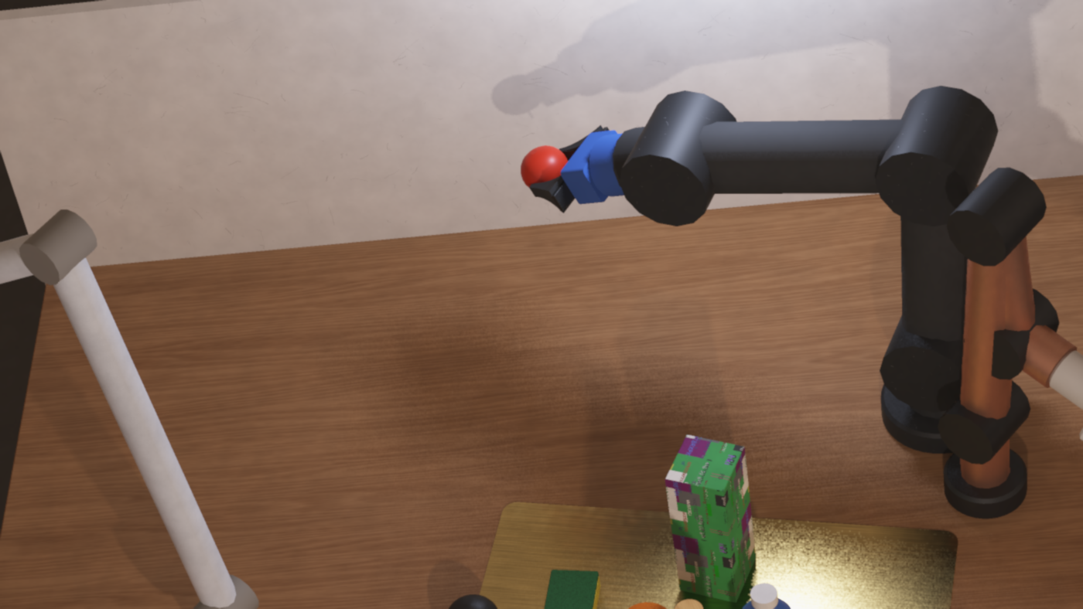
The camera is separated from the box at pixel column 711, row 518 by 10.4 feet.
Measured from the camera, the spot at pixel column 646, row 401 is 11.6 feet away.
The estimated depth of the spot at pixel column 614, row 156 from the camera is 10.8 feet.
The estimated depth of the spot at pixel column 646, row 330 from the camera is 11.9 feet.
